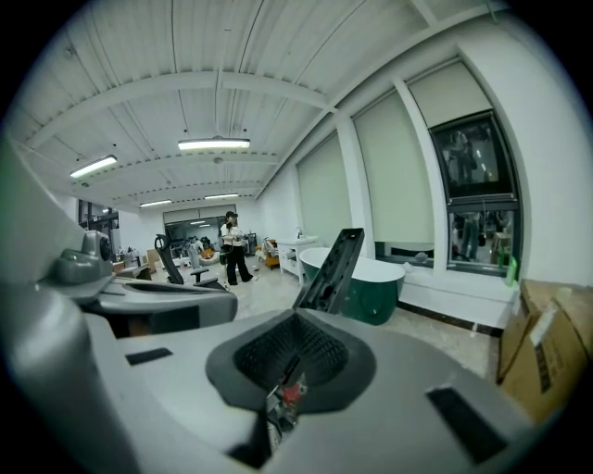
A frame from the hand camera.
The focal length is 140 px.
Camera-to-surface at (x=274, y=265) range, in cm? 363 cm from the camera.
How far from the camera would you say the surface at (x=273, y=152) is, in cm? Somewhere near 290 cm.
The surface at (x=213, y=174) is how far from the camera, in cm? Roughly 340 cm.
Which one is closer up, the surface at (x=367, y=184) or the surface at (x=313, y=136)? It looks like the surface at (x=367, y=184) is nearer.
depth from camera for the surface at (x=289, y=132)
[cm] 229 cm.
depth from camera for the surface at (x=356, y=196)
[cm] 167 cm.
Estimate the true distance between the surface at (x=273, y=152) and the surface at (x=367, y=184). [cm] 231 cm
